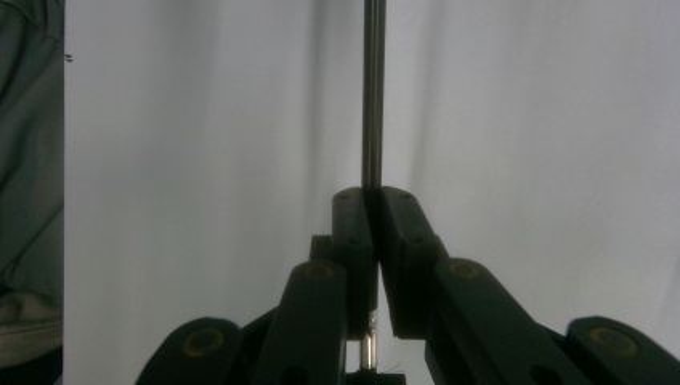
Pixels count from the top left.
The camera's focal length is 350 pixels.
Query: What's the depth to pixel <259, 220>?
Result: It's about 6.4 in away.
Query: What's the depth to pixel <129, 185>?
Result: It's about 6.2 in away.
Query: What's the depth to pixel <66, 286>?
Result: It's about 6.6 in away.
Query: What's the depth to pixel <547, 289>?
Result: It's about 6.8 in away.
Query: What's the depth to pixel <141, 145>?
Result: It's about 6.0 in away.
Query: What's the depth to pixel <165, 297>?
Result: It's about 6.7 in away.
